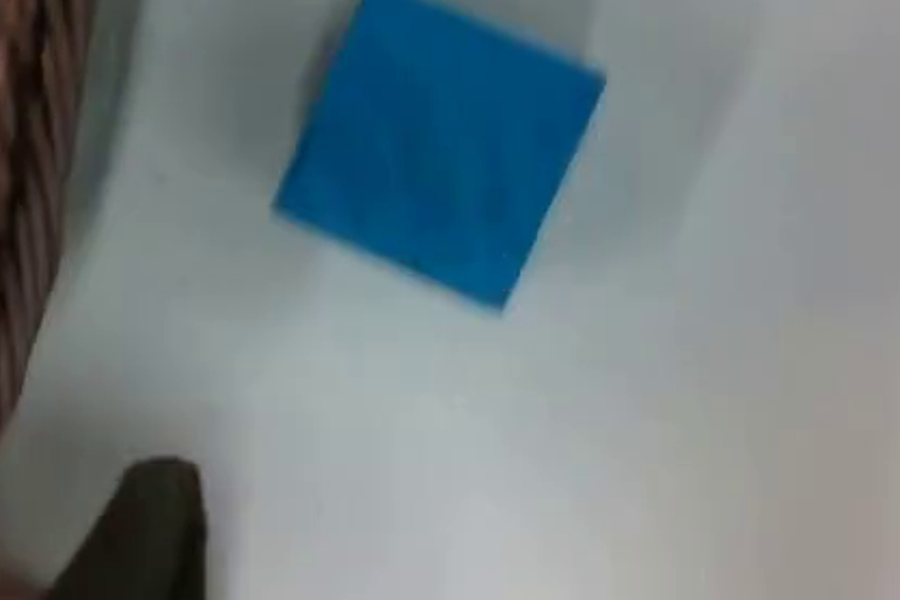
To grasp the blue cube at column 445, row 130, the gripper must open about 0.047 m.
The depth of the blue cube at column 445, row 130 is 0.246 m.
